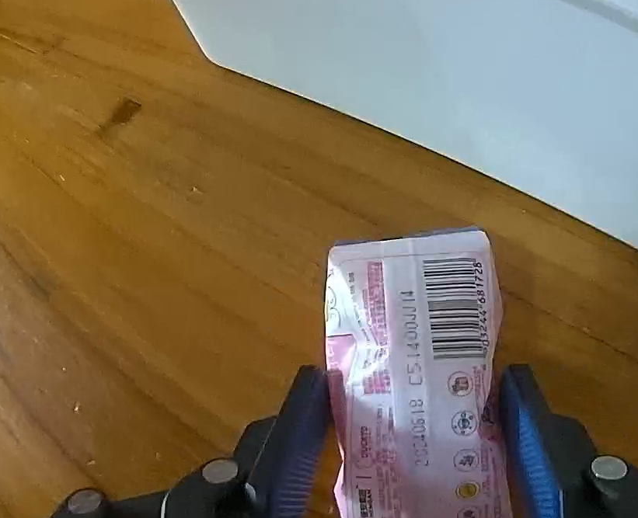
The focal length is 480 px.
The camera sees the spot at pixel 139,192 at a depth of 18.4 cm.
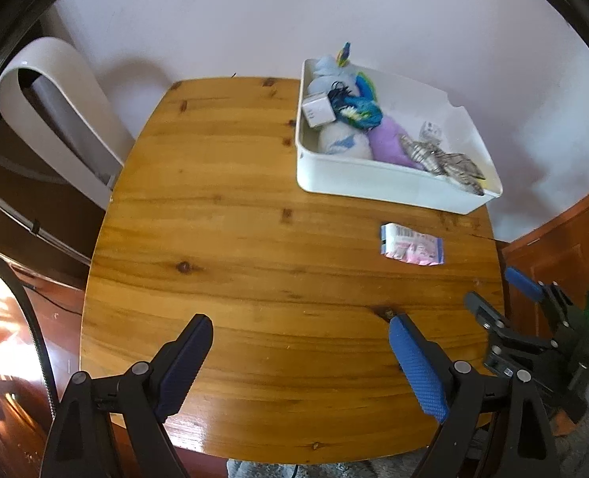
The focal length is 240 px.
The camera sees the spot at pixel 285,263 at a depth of 27.5 cm.
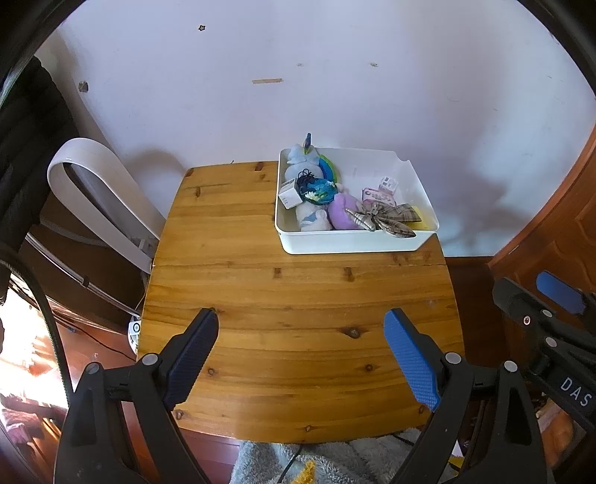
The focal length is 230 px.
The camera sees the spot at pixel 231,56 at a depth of 33.6 cm.
